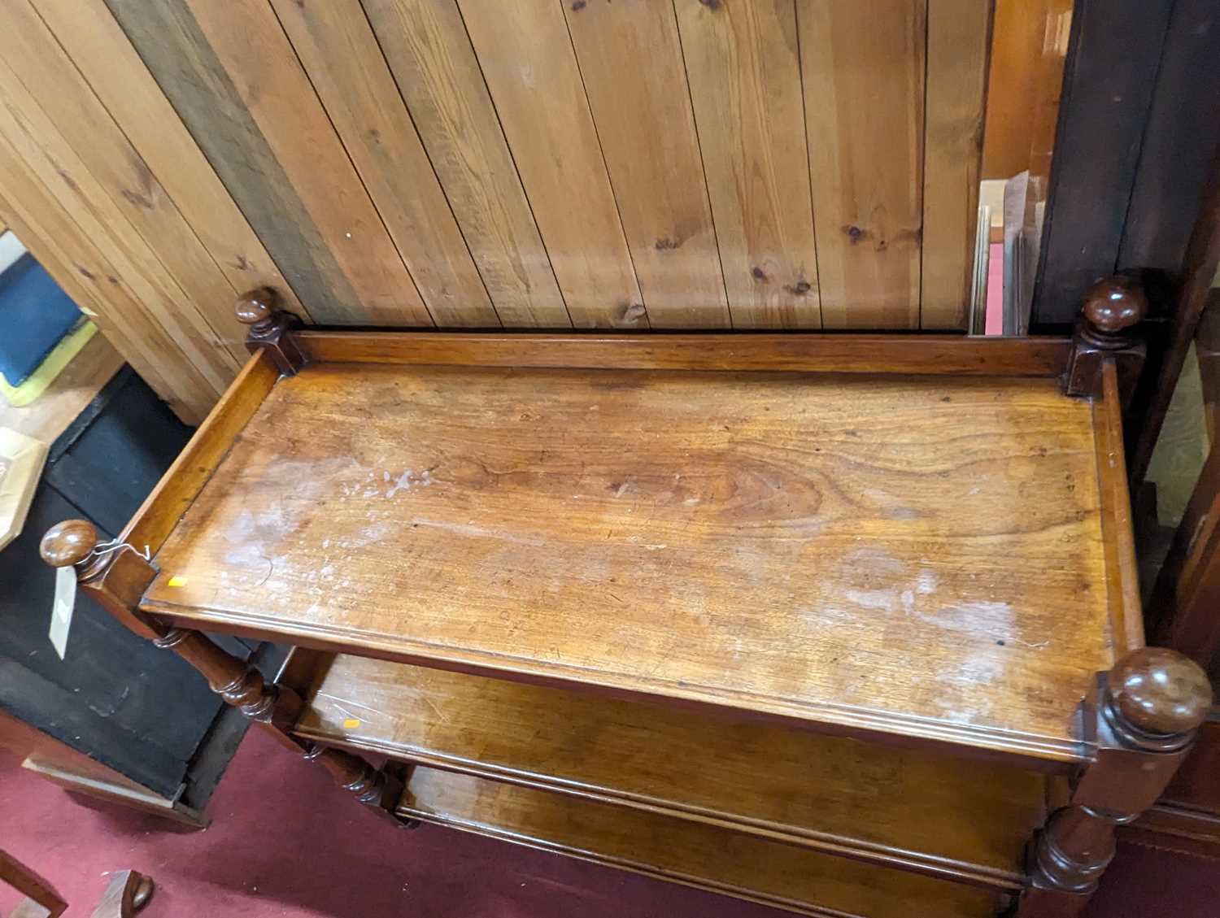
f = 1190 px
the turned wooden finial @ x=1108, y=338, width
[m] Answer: 0.07 m
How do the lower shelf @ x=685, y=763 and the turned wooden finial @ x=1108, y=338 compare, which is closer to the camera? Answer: the turned wooden finial
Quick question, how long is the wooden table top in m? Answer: 0.92 m
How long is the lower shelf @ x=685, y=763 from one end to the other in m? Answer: 0.90 m
